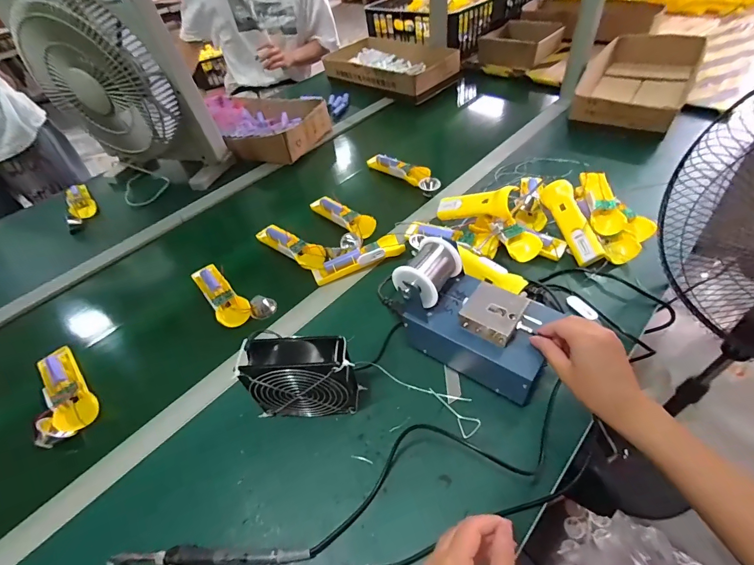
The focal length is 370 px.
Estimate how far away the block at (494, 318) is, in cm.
47.3
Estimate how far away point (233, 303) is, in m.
0.630
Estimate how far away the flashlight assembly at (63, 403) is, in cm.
53.5
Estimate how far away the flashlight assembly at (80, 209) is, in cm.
87.3
